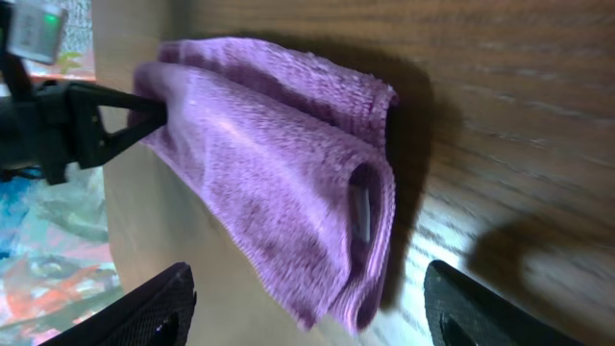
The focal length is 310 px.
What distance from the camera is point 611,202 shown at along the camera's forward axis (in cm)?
6.8

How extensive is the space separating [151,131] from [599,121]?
29.6cm

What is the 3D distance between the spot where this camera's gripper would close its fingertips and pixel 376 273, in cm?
2.9

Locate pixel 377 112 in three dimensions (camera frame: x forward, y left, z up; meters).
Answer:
(0.104, -0.024, 0.020)

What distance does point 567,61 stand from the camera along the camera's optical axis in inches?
2.81

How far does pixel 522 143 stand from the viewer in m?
0.08

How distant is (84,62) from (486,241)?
115.5cm

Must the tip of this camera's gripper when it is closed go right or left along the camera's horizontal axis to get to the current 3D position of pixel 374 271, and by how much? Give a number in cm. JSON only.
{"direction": "right", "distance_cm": 2.5}

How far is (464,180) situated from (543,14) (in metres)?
0.04

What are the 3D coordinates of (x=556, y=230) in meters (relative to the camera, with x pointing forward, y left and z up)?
(0.077, -0.063, -0.015)

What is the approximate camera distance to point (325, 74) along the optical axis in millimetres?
121

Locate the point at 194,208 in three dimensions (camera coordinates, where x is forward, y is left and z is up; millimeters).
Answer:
(279, 99, -33)

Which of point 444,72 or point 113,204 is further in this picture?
point 113,204

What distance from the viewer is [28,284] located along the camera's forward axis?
102.7 centimetres

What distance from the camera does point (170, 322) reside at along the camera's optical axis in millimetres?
81

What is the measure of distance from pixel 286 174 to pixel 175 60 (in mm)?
185

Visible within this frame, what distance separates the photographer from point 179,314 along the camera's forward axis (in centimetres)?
8.5

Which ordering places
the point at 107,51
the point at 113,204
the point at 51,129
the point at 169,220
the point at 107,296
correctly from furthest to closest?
the point at 107,296 > the point at 113,204 > the point at 107,51 > the point at 169,220 > the point at 51,129

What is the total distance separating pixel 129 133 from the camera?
273mm

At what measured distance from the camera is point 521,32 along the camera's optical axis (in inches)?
3.05

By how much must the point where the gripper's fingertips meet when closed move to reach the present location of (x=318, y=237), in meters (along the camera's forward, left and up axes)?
(0.031, -0.006, 0.008)

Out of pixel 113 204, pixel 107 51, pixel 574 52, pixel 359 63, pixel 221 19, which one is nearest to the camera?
pixel 574 52

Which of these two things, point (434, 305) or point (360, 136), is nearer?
point (434, 305)

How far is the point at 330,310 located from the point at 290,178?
0.05 meters

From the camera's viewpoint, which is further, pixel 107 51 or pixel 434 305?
pixel 107 51

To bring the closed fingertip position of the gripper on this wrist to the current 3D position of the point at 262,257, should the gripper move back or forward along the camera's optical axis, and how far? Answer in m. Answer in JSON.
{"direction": "forward", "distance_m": 0.054}

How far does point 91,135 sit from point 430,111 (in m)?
0.26
